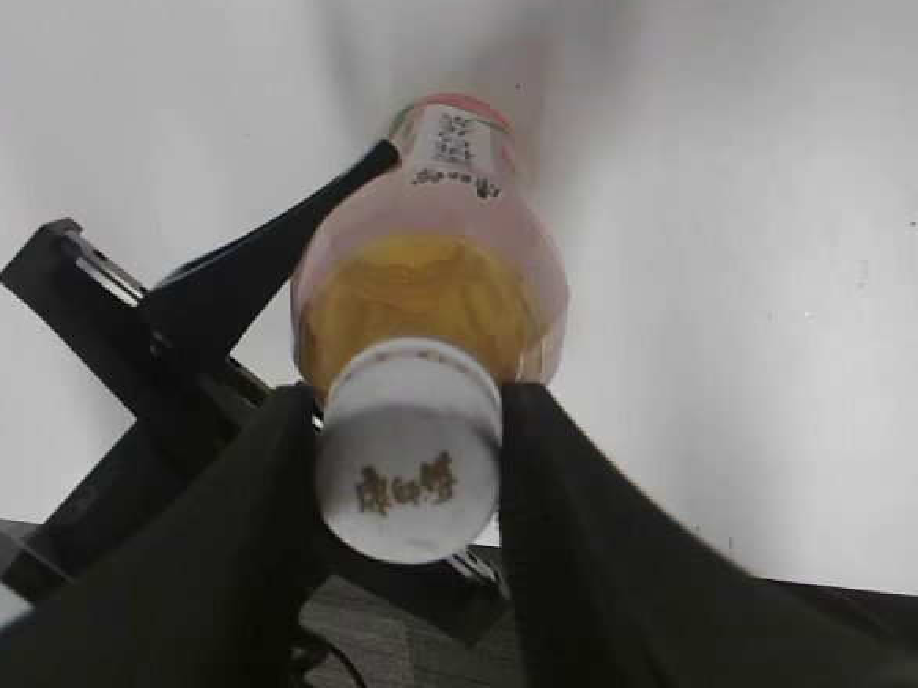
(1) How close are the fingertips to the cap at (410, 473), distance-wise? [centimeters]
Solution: 1.0
